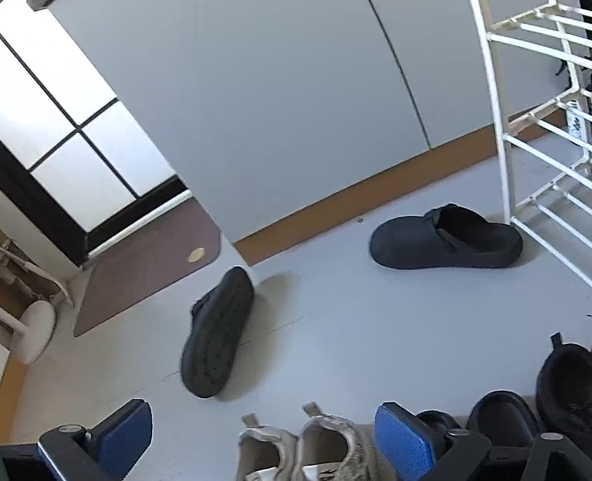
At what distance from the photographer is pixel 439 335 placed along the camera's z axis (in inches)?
26.09

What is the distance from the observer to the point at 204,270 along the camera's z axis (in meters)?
1.11

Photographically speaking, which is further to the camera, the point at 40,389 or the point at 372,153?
the point at 40,389

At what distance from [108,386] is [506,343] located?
906 millimetres

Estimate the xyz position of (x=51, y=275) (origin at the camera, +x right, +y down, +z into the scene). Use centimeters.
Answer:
(-89.8, 10.3, 138.7)

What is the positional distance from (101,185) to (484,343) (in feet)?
4.23

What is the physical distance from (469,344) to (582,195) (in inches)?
16.32

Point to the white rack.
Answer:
(558, 161)

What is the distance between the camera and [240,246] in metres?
0.98

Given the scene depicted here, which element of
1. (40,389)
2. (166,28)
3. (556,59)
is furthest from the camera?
(40,389)

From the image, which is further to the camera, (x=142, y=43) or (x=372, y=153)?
(x=372, y=153)

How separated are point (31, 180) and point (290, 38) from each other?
109.8cm

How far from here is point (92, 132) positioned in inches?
49.53

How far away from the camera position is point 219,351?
30.76 inches

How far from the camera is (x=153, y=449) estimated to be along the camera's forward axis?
0.74 m

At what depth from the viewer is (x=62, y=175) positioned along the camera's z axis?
1.32 metres

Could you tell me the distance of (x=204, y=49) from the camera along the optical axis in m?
0.69

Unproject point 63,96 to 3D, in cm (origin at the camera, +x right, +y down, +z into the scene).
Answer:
(-72.4, -48.9, 116.5)
